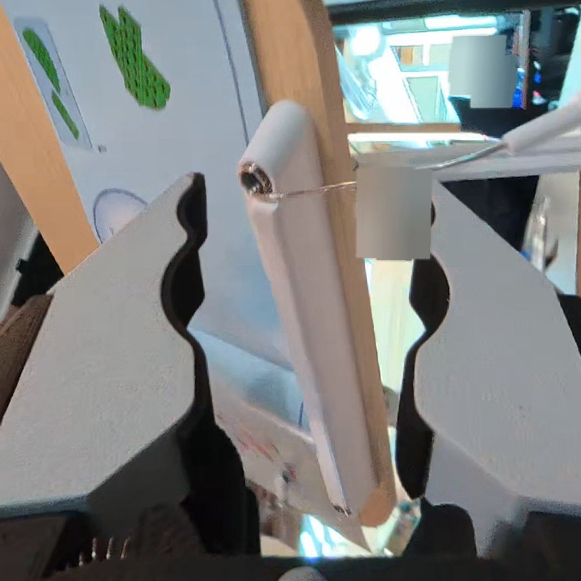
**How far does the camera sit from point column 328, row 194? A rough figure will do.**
Maybe 17 centimeters.

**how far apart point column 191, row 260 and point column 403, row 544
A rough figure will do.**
Approximately 118 centimeters.

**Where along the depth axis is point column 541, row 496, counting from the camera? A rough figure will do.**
It's roughly 6 centimeters from the lens.

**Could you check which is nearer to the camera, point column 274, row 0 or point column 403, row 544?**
That's point column 274, row 0.

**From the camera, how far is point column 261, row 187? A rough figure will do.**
Close to 16 centimeters.

